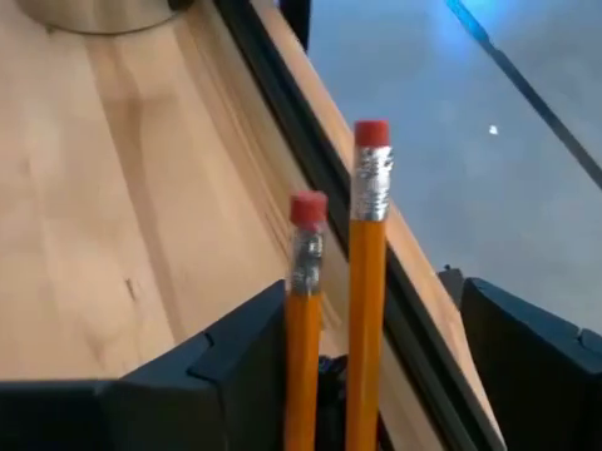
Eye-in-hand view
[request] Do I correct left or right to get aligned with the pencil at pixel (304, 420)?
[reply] Left.
